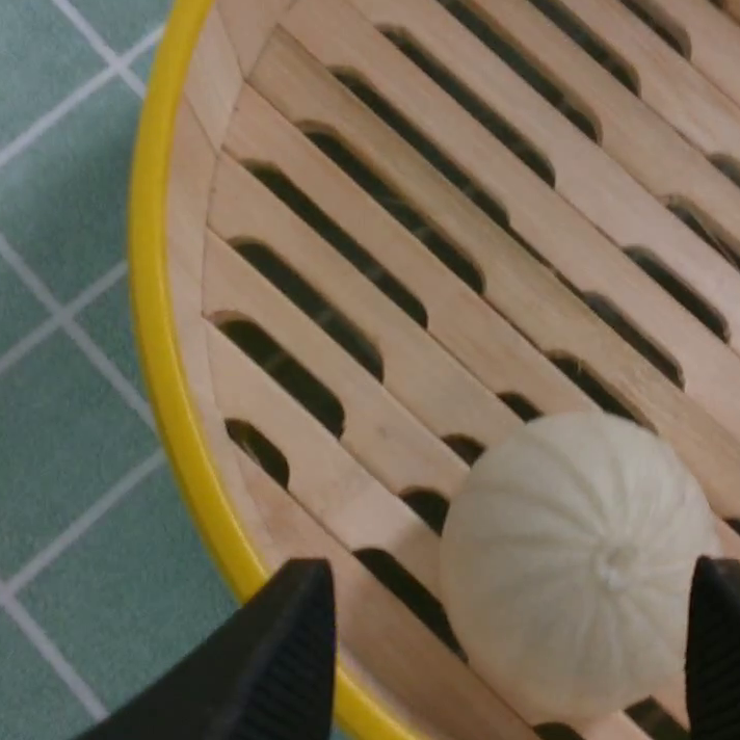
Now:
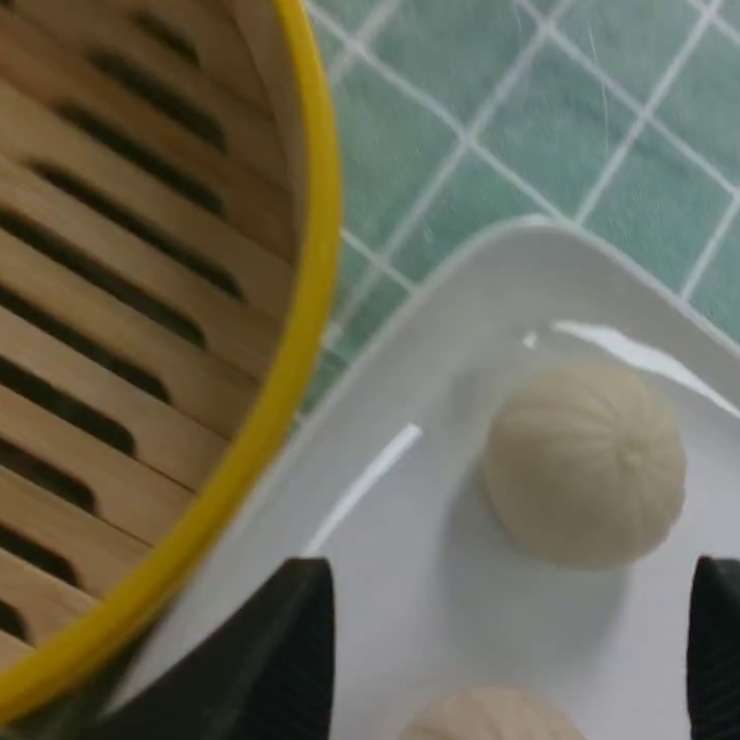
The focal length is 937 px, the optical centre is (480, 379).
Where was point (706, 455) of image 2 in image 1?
out of view
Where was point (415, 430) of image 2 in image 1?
out of view
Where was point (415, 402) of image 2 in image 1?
out of view
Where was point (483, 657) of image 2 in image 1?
out of view
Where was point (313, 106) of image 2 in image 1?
out of view
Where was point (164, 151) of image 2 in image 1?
out of view
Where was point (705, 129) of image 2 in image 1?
out of view
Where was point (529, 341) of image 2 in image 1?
out of view
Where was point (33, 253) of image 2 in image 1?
out of view
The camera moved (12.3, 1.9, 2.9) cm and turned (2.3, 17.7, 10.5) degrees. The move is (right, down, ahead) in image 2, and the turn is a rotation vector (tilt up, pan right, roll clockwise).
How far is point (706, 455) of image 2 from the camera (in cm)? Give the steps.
Same point in image 1: out of view, so can't triangulate
Depth by eye ≈ 26.8 cm
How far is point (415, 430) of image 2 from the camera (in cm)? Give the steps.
Same point in image 1: out of view, so can't triangulate
Depth by eye ≈ 22.9 cm
